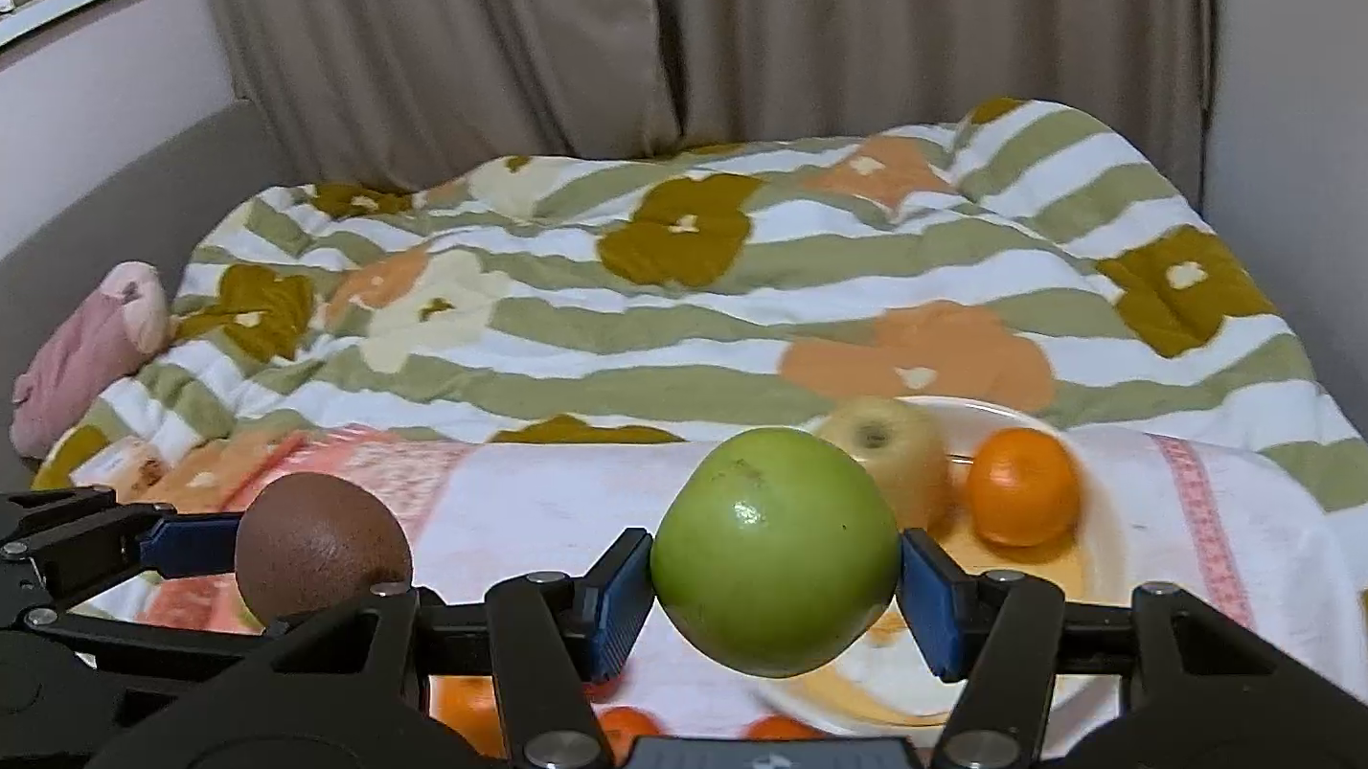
I need the green apple seen at (777,552) at the orange seen at (1022,482). Do I move it left or right in the picture? -> right
which direction in depth does the green apple seen at (777,552) travel to get to the orange seen at (1022,482): farther from the camera or closer to it? -> farther
Compared with 3 cm, is the green apple seen at (777,552) narrower? True or false? -> False.
